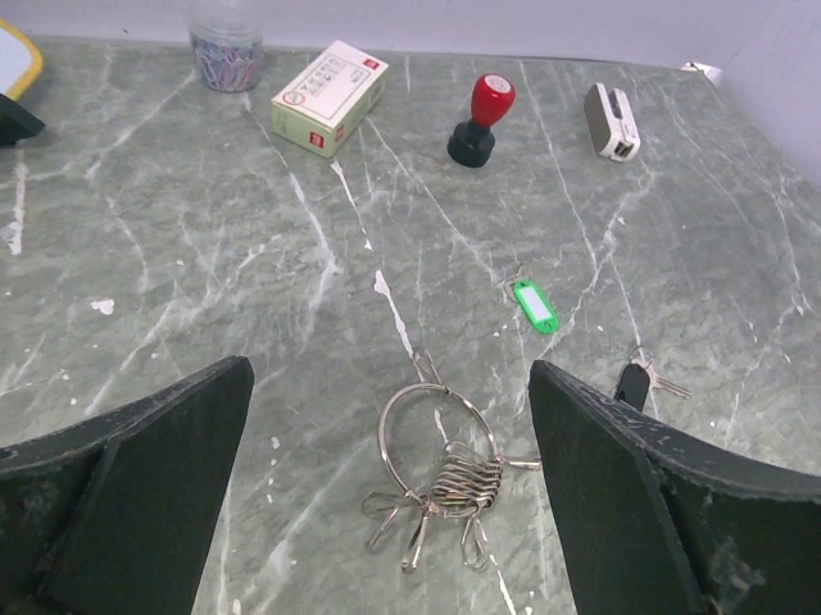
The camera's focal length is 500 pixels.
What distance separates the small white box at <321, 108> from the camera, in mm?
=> about 403 millimeters
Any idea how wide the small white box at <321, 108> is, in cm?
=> about 6.2 centimeters
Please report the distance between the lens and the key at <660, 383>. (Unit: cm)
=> about 38.5 centimeters
